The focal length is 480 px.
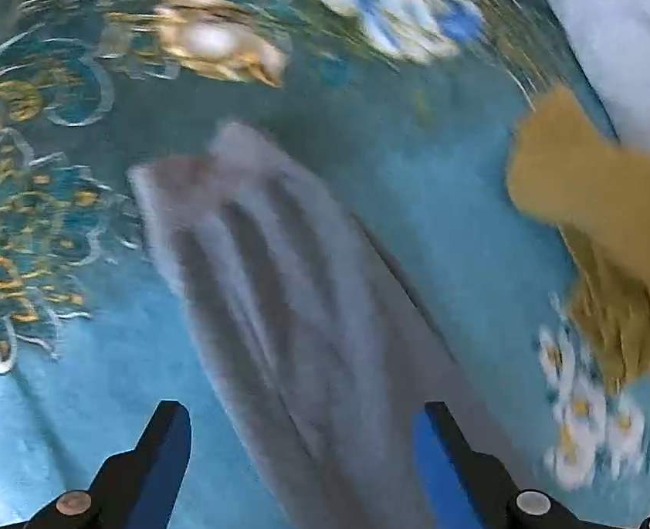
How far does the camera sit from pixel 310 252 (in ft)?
1.18

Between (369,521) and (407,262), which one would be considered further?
(407,262)

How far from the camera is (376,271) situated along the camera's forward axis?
37.8 cm

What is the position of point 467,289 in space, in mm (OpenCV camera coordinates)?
(125, 21, 405)

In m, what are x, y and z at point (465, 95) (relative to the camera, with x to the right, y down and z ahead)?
(0.145, -0.174, 0.451)

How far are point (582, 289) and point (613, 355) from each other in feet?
0.26

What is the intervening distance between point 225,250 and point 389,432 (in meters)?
0.19

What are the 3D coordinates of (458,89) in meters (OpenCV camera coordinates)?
(0.137, -0.179, 0.450)

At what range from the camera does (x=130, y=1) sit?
1.195 feet

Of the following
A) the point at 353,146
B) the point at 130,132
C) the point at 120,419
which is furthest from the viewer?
the point at 353,146

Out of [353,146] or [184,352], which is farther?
[353,146]

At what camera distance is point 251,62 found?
1.282 ft

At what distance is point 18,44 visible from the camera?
322 millimetres

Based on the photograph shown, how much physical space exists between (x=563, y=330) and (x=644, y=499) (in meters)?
0.26

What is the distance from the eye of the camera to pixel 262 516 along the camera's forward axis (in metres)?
0.31

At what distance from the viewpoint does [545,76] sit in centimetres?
49.5

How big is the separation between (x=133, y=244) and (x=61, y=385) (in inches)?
4.57

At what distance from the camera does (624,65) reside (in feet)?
1.54

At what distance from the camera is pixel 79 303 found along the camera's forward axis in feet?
1.00

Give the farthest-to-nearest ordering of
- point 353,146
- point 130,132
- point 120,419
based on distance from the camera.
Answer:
point 353,146 > point 130,132 > point 120,419

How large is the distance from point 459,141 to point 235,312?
267mm

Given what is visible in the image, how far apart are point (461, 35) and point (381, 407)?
39.6 cm

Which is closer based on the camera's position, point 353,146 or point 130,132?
point 130,132
